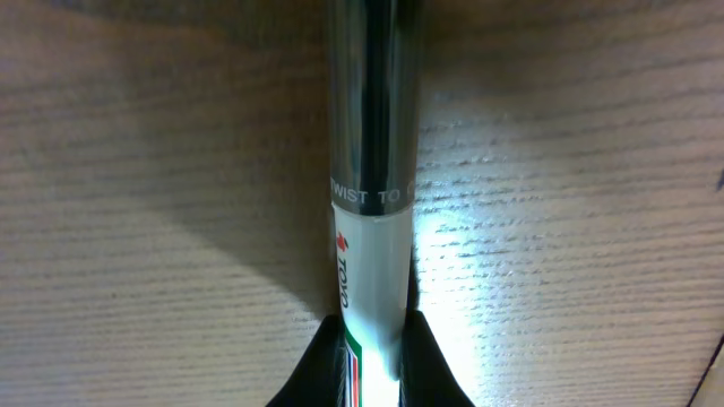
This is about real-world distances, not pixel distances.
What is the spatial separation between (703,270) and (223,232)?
0.12 m

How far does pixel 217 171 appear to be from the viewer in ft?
0.24

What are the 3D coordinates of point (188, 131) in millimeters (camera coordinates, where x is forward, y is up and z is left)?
(68, 13, 33)

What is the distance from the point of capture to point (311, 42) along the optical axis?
61mm

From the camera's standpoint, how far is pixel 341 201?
0.220ft

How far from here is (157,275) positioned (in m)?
0.09

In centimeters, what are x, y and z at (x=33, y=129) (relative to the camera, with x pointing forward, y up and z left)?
(6.7, 1.4, 6.1)

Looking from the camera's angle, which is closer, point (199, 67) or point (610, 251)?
point (199, 67)

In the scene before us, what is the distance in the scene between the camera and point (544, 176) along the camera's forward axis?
7.5 centimetres

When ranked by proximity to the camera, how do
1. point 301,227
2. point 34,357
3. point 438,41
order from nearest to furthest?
point 438,41 < point 301,227 < point 34,357

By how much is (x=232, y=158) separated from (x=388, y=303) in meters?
0.04

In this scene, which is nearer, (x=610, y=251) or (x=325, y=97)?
(x=325, y=97)

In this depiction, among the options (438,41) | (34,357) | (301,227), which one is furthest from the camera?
(34,357)

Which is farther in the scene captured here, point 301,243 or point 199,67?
point 301,243

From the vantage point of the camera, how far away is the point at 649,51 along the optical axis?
6.2cm

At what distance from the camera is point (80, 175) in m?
0.07

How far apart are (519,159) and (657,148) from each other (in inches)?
1.08

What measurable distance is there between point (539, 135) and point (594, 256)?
3.8cm

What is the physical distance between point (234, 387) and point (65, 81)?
0.09 metres

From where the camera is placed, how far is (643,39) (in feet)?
0.20

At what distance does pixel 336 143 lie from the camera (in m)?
0.06

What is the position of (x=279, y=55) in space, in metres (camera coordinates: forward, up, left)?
(0.062, 0.025, 0.014)

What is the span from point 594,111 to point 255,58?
62 mm
